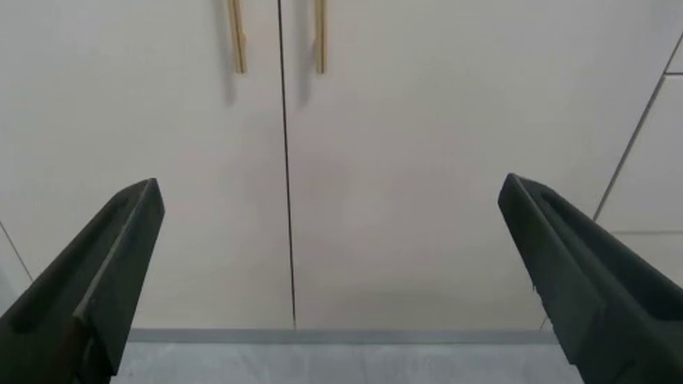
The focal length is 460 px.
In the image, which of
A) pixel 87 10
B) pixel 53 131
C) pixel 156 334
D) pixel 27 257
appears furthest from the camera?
pixel 156 334

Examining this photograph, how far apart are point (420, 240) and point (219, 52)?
13.54 inches

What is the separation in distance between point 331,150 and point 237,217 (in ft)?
0.503

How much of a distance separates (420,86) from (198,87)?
0.230m

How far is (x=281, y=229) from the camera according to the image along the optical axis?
0.589 metres

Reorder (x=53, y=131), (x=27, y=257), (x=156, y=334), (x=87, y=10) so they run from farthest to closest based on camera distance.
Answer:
(x=156, y=334) → (x=27, y=257) → (x=53, y=131) → (x=87, y=10)

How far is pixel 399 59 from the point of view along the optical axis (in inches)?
18.38

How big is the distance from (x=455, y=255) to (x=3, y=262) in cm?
62.9

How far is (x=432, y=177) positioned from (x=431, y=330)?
0.969 feet

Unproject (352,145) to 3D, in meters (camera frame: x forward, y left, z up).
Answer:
(0.521, -0.011, 0.053)

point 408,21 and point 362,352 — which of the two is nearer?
point 408,21

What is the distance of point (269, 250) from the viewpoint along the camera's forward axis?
1.999ft

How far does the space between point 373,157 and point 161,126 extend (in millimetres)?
240

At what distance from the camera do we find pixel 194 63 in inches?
17.87

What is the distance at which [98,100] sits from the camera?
0.468 m

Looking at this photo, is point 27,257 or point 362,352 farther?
point 362,352

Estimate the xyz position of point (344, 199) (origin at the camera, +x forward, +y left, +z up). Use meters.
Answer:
(0.567, -0.002, -0.010)

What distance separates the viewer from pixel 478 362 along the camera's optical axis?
805 millimetres

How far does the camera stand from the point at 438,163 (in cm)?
54.4

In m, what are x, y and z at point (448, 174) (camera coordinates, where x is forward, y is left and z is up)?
(0.555, -0.124, 0.020)

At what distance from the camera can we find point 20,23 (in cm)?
41.8

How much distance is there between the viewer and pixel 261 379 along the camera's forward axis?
751 millimetres

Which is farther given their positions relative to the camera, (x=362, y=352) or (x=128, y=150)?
(x=362, y=352)
